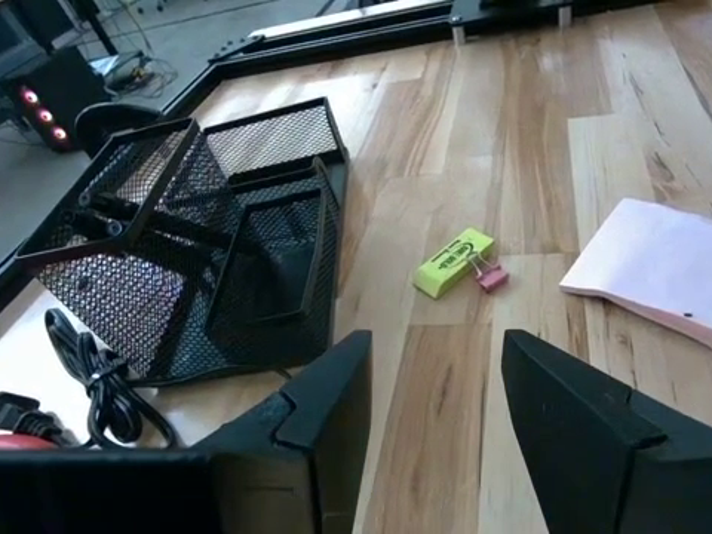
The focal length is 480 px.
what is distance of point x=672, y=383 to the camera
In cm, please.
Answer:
It's about 18.6 cm away.
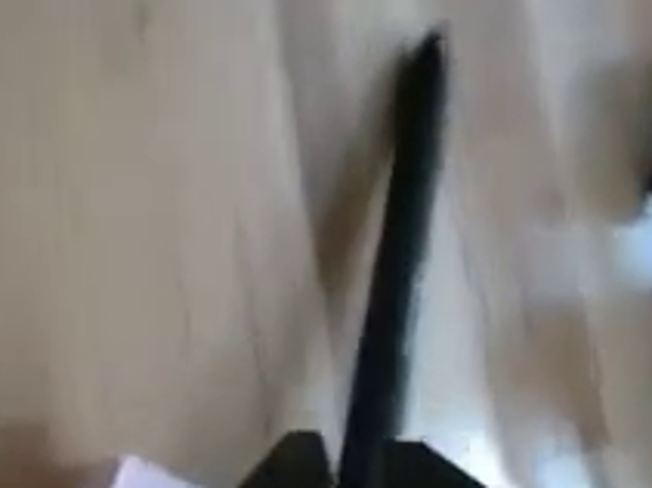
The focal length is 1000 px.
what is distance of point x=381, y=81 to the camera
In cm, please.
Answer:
It's about 21.0 cm away.
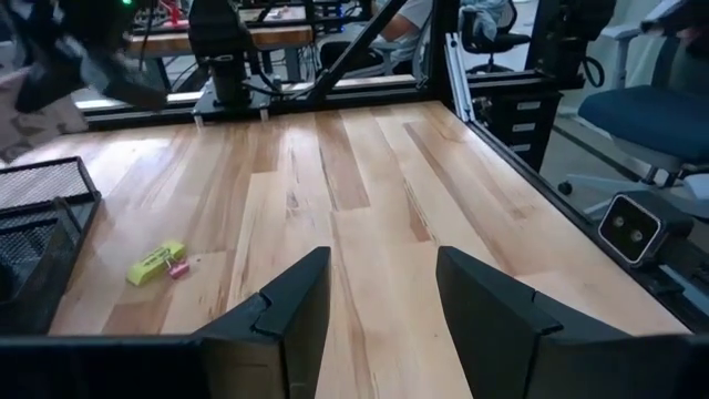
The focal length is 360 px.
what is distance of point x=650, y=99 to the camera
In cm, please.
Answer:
It's about 147.9 cm away.
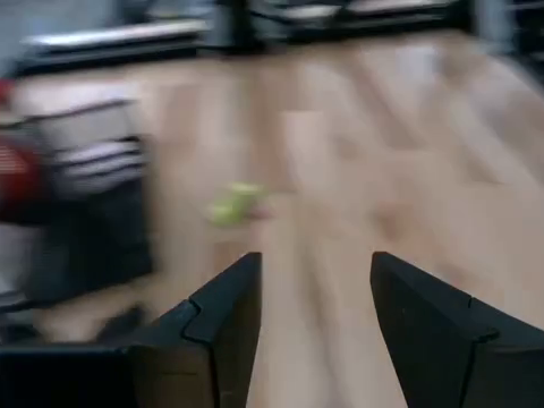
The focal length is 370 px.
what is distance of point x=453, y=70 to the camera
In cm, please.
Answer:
It's about 48.9 cm away.
